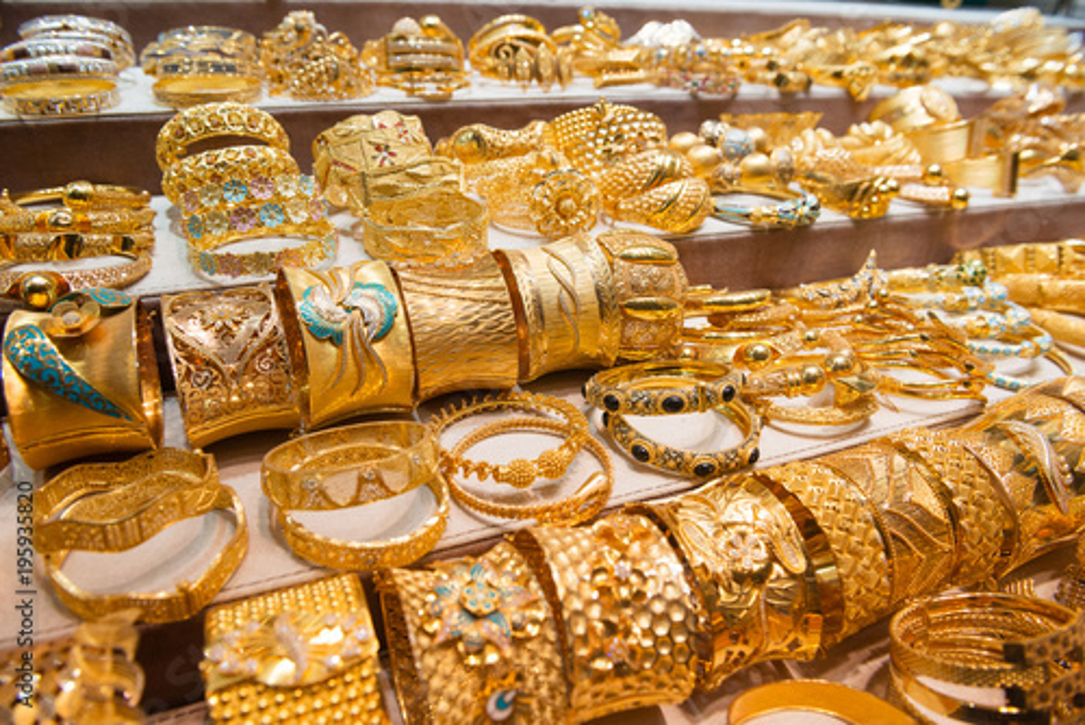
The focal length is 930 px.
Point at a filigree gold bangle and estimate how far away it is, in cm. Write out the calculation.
Location: (133, 528)
Edges: (42, 537), (244, 517)
Size in the image = √((244 - 42)² + (537 - 517)²) = 203 px
Real size ≈ 6.6 cm
Distance = focal length · real size / size in the image = 930 · 6.6 / 203 = 30.2 cm
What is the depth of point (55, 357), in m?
0.314
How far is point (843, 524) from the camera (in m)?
0.315
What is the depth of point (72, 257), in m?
0.406
